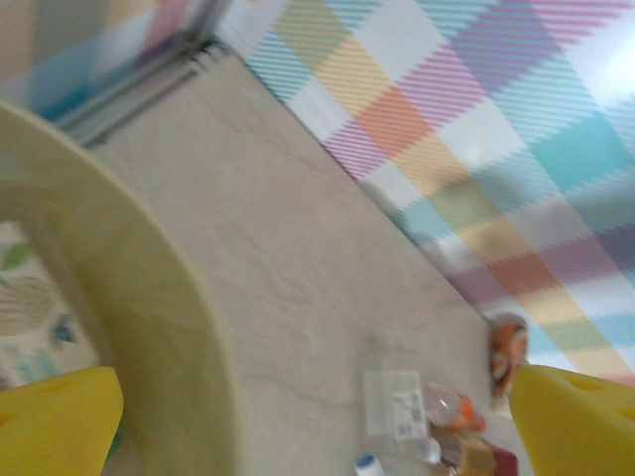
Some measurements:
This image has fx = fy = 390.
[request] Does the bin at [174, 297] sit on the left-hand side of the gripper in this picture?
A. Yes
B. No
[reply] A.
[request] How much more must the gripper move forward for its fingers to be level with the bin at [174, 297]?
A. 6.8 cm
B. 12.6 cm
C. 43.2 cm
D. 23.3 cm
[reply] A.
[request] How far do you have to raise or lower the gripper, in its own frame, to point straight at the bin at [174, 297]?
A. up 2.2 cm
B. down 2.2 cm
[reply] B.
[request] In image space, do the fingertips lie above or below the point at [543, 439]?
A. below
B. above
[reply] B.
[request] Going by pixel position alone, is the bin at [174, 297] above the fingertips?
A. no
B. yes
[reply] B.
